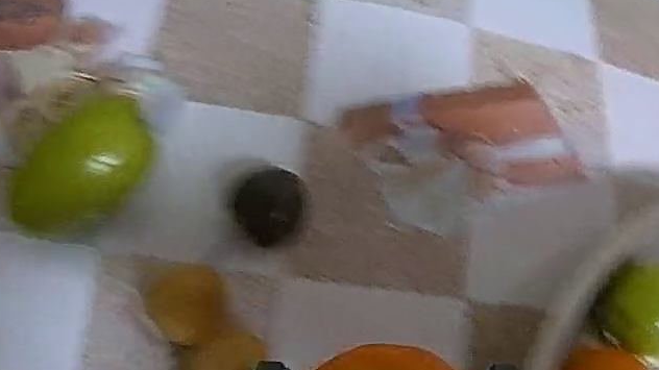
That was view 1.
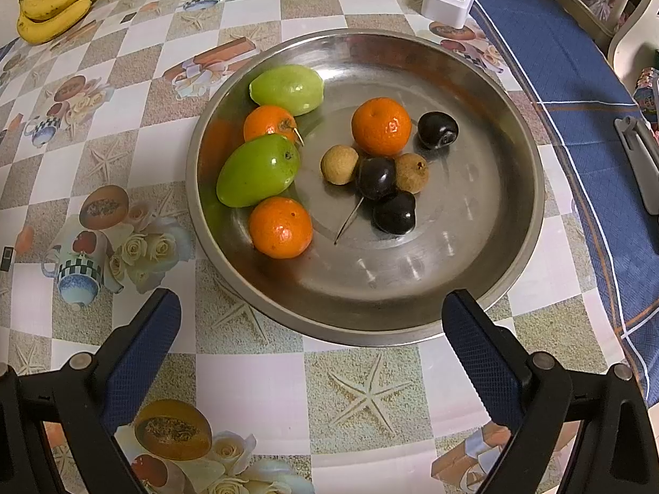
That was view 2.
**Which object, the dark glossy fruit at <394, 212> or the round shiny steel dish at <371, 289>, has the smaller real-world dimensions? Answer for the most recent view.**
the dark glossy fruit

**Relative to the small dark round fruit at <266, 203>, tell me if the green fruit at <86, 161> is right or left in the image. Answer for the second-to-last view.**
left

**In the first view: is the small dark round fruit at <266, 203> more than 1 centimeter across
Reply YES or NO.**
YES

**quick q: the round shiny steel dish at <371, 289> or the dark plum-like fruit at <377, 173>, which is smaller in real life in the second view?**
the dark plum-like fruit

